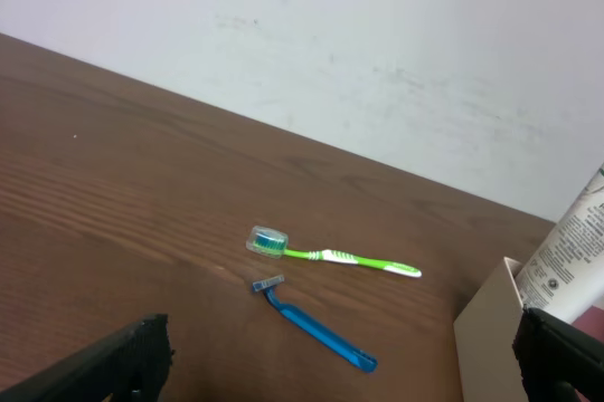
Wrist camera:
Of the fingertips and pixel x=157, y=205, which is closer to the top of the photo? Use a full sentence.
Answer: Pixel x=157, y=205 is nearer the top of the photo than the fingertips.
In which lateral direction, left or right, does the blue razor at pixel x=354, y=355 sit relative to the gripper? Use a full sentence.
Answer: Measured against the claw, the blue razor at pixel x=354, y=355 lies right.
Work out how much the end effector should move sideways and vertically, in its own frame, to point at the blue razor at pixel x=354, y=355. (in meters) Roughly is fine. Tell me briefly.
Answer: Move 0.01 meters right and 0.16 meters down.
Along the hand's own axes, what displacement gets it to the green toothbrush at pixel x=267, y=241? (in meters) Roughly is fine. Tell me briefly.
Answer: Go 0.06 meters left, 0.11 meters down and 0.22 meters forward.
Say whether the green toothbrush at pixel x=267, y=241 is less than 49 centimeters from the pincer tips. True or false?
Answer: true
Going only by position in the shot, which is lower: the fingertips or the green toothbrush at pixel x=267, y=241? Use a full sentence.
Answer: The fingertips are lower in the shot.
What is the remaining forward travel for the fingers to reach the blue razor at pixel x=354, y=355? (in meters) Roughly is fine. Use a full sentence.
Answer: The axial distance from the jaws to the blue razor at pixel x=354, y=355 is 0.13 meters.
